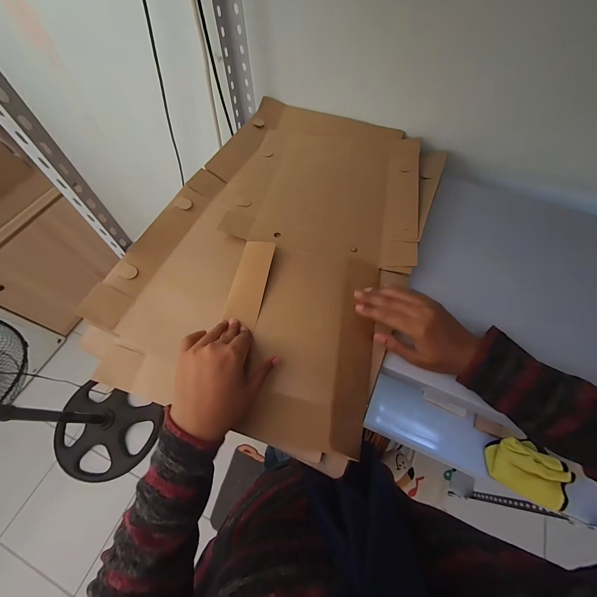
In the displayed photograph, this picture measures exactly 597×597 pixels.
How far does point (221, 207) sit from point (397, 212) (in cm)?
28.3

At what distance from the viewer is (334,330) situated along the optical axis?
33.3 cm

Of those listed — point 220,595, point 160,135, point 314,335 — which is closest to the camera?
point 220,595

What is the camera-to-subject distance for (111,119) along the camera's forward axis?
94.2cm

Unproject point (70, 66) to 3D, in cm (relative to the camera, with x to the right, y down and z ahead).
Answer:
(-65.7, -66.9, 79.5)

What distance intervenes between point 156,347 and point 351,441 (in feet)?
0.886

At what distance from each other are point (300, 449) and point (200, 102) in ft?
2.718

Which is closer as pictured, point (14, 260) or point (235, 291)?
point (235, 291)

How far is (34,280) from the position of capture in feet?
4.083

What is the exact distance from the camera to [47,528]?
114.8 cm

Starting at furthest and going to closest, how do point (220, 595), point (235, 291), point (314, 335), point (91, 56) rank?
point (91, 56)
point (235, 291)
point (314, 335)
point (220, 595)

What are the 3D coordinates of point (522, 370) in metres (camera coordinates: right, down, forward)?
(0.234, 0.076, 0.288)

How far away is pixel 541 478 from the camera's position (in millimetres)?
585

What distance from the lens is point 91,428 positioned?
4.073 ft

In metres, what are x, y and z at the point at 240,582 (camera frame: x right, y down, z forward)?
(-0.044, 0.217, 0.210)

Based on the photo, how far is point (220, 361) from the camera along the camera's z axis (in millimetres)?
272

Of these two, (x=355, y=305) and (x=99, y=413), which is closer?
(x=355, y=305)

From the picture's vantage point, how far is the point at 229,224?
42.2 cm

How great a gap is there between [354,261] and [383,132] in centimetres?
31.5

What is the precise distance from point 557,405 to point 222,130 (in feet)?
2.560

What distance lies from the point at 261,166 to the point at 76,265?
53.48 inches

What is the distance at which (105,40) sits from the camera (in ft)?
2.555

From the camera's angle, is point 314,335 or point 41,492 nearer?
point 314,335
